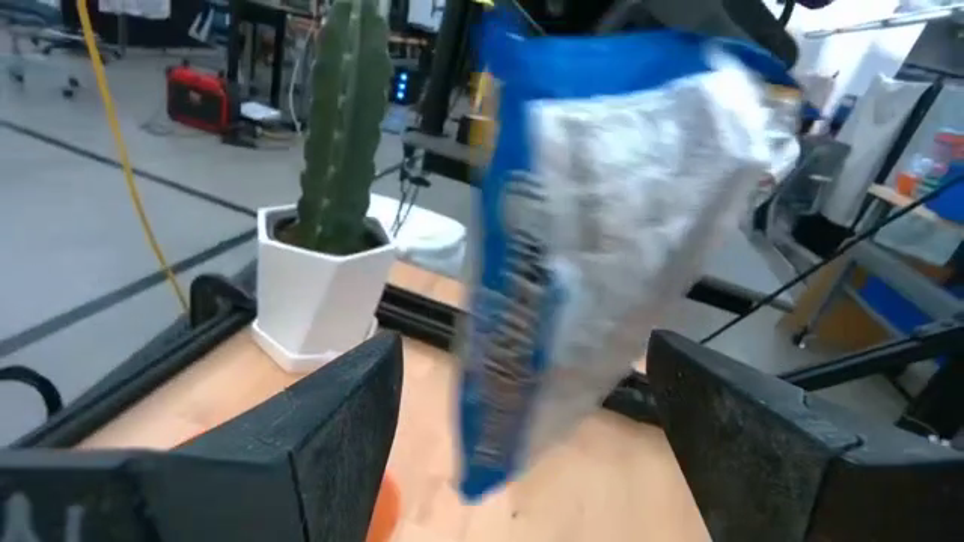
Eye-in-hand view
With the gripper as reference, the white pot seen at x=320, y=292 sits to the left.
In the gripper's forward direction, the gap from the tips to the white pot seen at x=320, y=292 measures thirty-two centimetres.
